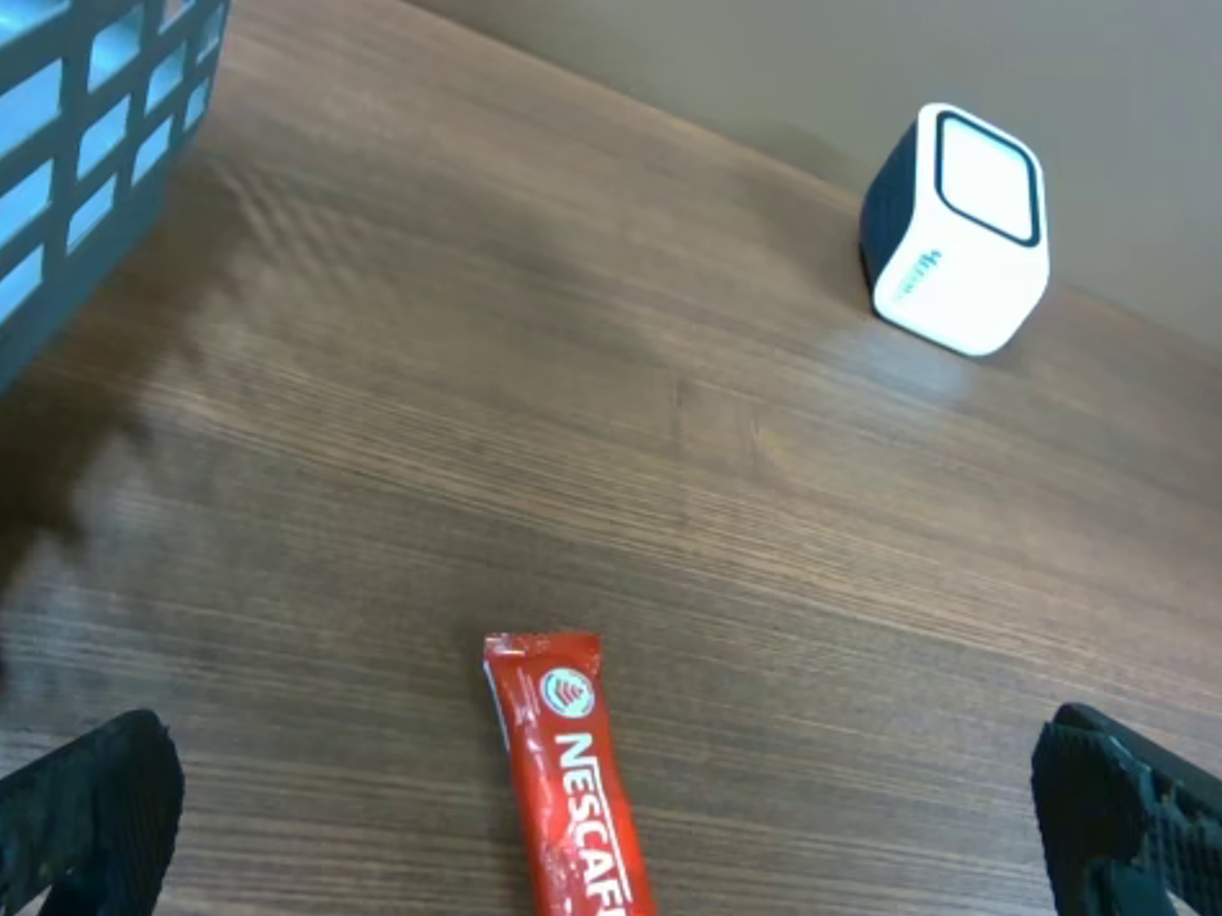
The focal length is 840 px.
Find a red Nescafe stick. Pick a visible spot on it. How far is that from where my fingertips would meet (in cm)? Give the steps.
Where the fingertips would meet: pixel (603, 755), depth ≈ 9.5 cm
Red Nescafe stick: pixel (590, 878), depth ≈ 18.8 cm
Ahead = object depth − fingertip depth = 18.8 − 9.5 = 9.3 cm
Right of the fingertips ≈ -0.4 cm
Down from the fingertips ≈ 6.1 cm
Total distance = √(ahead² + right² + down²) = √(9.3² + (-0.4)² + 6.1²) = 11.1 cm
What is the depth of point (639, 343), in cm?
36.0
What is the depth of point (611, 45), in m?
0.531
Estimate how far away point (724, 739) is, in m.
0.243
